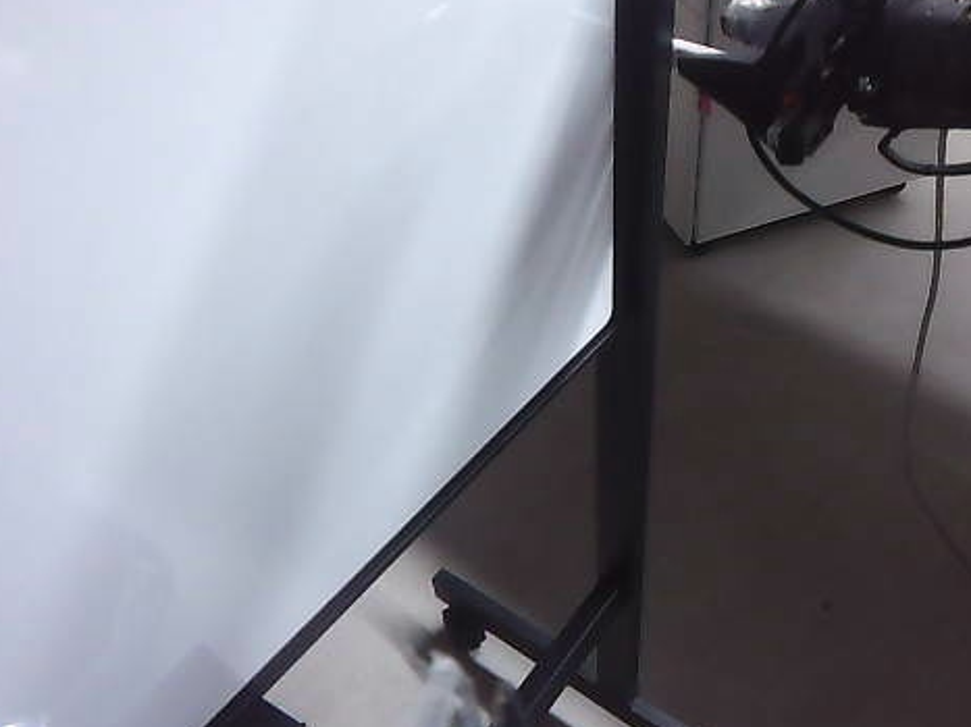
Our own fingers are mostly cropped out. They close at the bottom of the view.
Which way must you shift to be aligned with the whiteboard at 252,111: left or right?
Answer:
Left, that's it.
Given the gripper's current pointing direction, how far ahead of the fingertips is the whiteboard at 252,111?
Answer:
Roughly 25.9 centimetres ahead of the tips.
